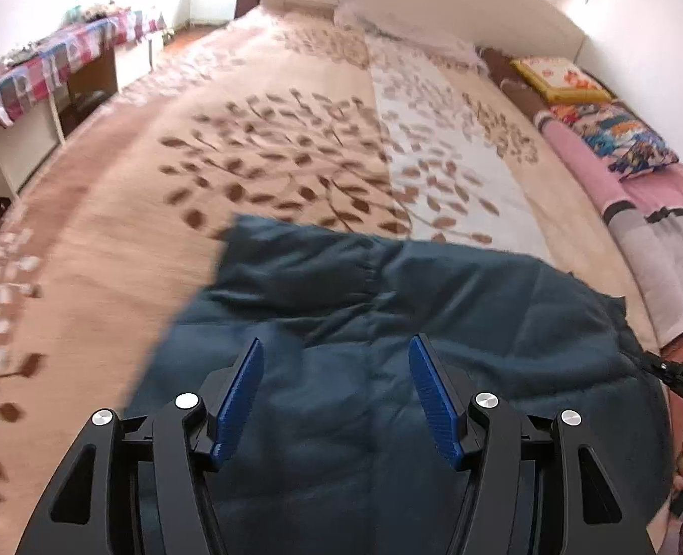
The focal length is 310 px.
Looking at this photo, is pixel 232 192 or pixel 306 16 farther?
pixel 306 16

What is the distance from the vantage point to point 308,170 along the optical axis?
1.067 feet

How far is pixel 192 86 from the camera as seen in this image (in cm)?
40.1

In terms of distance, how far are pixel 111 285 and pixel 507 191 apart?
52.5cm

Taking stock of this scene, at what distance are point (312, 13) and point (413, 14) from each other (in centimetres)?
47.4

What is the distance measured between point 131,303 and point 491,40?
5.764 feet

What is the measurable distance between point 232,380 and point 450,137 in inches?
20.73

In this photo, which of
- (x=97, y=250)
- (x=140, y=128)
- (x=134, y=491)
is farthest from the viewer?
(x=140, y=128)

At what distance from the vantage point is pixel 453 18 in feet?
3.302

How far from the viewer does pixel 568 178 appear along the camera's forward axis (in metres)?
0.577

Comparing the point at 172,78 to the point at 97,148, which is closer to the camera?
the point at 97,148

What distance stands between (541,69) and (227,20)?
3.003 metres

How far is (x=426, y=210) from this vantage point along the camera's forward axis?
33.4cm

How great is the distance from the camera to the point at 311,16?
0.944 metres

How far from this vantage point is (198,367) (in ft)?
0.466

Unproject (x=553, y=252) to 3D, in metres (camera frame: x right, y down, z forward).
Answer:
(0.309, -0.034, 0.368)

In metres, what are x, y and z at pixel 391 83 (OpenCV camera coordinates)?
(0.113, -0.429, 0.577)

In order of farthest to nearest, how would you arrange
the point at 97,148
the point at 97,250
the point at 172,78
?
the point at 172,78
the point at 97,148
the point at 97,250

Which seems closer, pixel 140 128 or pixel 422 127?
pixel 140 128

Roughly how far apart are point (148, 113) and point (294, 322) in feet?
1.329

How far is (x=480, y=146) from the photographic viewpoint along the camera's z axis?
492mm

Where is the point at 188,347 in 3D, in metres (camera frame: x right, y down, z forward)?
(-0.084, 0.039, 0.150)

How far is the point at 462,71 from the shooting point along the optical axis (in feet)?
2.984
